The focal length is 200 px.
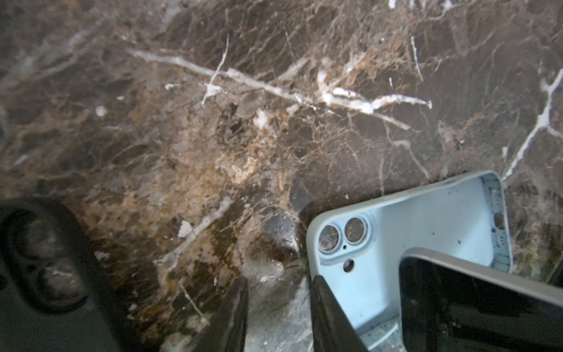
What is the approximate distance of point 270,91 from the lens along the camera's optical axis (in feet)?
0.336

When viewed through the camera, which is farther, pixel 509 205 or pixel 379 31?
pixel 509 205

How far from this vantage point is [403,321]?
10.5 cm

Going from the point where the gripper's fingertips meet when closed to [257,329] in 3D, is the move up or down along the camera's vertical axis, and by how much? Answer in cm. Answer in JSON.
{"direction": "down", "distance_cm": 2.2}

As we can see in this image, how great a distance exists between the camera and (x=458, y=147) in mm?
139

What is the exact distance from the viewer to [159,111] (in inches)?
3.48

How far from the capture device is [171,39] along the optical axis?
0.090 metres

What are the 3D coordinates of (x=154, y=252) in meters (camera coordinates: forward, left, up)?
(0.088, 0.056, -0.032)

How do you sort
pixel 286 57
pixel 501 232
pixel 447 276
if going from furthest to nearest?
pixel 501 232, pixel 286 57, pixel 447 276

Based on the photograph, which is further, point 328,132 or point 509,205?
point 509,205

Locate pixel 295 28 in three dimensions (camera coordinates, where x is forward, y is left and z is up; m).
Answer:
(0.106, -0.009, 0.074)

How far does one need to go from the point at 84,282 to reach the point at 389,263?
5.94 inches

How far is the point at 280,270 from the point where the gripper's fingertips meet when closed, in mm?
10

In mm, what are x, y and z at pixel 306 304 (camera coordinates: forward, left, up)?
(108, -15, -66)

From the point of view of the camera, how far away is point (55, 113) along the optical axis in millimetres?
78

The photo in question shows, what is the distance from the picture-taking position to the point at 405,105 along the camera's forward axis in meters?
0.126

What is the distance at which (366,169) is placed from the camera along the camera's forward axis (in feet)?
0.389

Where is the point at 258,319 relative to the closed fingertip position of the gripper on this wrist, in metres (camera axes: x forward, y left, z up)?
(0.006, 0.010, -0.018)

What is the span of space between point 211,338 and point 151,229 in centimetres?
5.1

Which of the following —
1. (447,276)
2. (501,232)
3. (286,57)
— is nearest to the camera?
(447,276)

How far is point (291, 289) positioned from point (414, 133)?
11.8 cm

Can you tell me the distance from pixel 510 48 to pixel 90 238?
0.294 meters

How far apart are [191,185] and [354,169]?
89 mm

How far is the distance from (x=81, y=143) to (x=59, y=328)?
0.222 ft

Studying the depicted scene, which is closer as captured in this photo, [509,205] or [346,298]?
[346,298]

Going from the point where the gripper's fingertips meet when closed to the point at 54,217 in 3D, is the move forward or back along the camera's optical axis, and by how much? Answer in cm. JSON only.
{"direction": "back", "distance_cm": 1.9}

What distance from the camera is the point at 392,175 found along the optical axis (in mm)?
124
